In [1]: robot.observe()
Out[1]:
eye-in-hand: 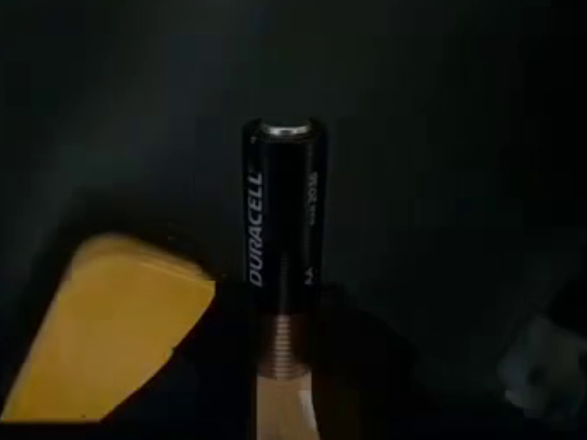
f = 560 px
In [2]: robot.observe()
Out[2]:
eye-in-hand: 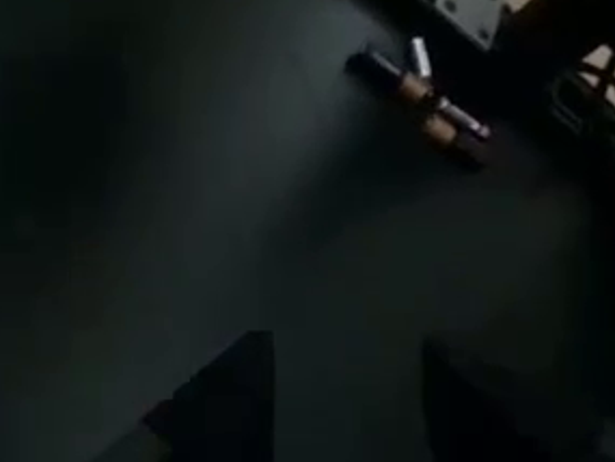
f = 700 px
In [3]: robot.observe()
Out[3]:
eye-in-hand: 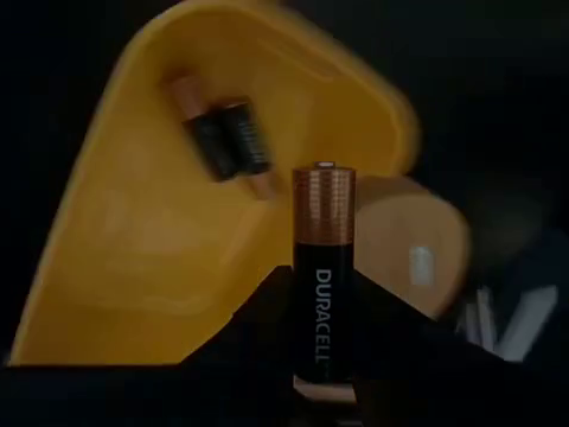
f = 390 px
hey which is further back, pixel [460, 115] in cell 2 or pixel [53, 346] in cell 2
pixel [460, 115] in cell 2

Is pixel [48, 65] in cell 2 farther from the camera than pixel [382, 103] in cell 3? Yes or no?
yes

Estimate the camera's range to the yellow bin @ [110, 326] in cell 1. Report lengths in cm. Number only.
28.9

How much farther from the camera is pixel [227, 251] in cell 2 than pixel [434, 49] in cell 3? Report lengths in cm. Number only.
12.2

